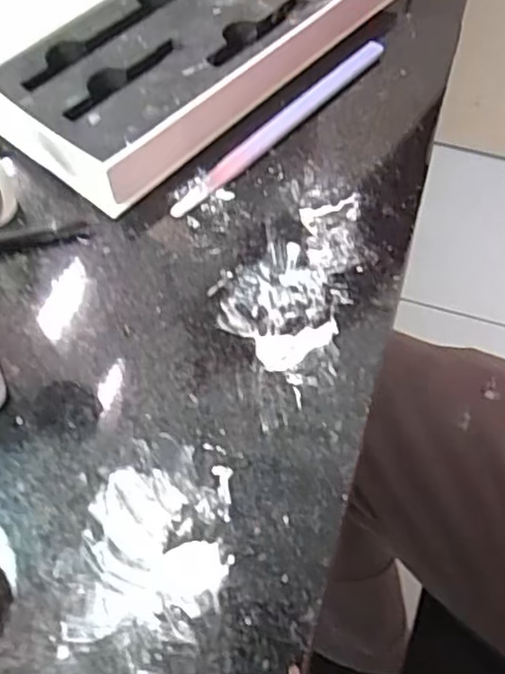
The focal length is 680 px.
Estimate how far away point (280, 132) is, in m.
0.304
